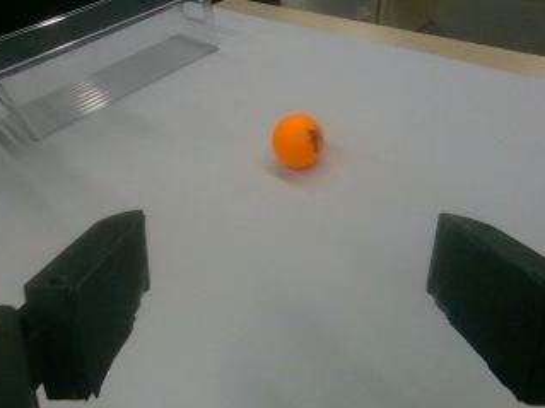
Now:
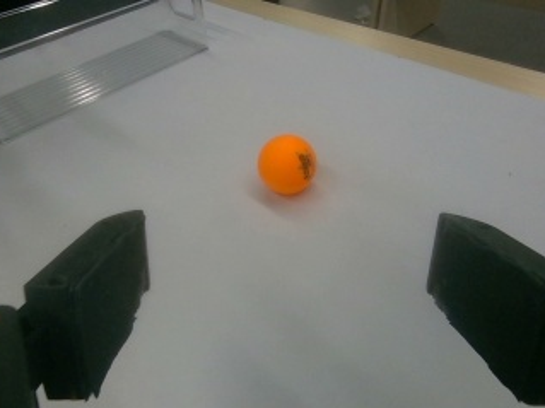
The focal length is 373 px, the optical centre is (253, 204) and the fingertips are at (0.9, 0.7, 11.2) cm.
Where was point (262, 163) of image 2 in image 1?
[275, 140]
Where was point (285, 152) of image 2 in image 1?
[296, 129]
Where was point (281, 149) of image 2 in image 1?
[292, 126]
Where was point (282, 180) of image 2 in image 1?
[294, 154]
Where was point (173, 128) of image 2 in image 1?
[192, 119]
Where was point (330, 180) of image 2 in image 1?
[338, 156]
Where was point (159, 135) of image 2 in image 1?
[180, 125]
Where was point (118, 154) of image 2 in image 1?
[145, 143]
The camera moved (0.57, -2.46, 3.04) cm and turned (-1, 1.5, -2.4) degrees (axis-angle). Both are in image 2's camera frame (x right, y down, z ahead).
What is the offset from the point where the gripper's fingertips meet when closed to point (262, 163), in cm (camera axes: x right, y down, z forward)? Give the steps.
In image 1: (275, 140)
Lens distortion: small
Corrected for the turn = (275, 140) rotated by (1, -1.5, 2.4) degrees = (268, 134)
Disparity in y = 134 - 163 = -29 px
Pixels from centre = 134 - 204 = -70 px
Depth = (focal length * move down - pixels from centre * move ahead) / disparity = (373 * (-2.46) - (-70) * 3.04) / (-29) = (-917.58 - (-212.8)) / (-29) = -704.78 / (-29) = 24.3 cm
Right of the camera = (x - centre x) * depth / focal length = (262 - 253) * 24.3 / 373 = 0.6 cm
Down from the camera = (y - centre y) * depth / focal length = (163 - 204) * 24.3 / 373 = -2.7 cm
Offset = (right, down, depth) - fingertips = (0.6, -2.7, 24.3) - (0.9, 0.7, 11.2) = (-0.3, -3.4, 13.1) cm
Is that point where the fingertips would close? no
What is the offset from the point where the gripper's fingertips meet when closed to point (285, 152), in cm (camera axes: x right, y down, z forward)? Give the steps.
In image 1: (296, 129)
Lens distortion: small
Corrected for the turn = (296, 129) rotated by (1, -1.5, 2.4) degrees = (290, 124)
Disparity in y = 124 - 152 = -28 px
Pixels from centre = 124 - 204 = -80 px
Depth = (focal length * move down - pixels from centre * move ahead) / disparity = (373 * (-2.46) - (-80) * 3.04) / (-28) = (-917.58 - (-243.2)) / (-28) = -674.38 / (-28) = 24.1 cm
Right of the camera = (x - centre x) * depth / focal length = (285 - 253) * 24.1 / 373 = 2.1 cm
Down from the camera = (y - centre y) * depth / focal length = (152 - 204) * 24.1 / 373 = -3.4 cm
Offset = (right, down, depth) - fingertips = (2.1, -3.4, 24.1) - (0.9, 0.7, 11.2) = (1.2, -4.1, 12.9) cm
Is that point where the fingertips would close? no
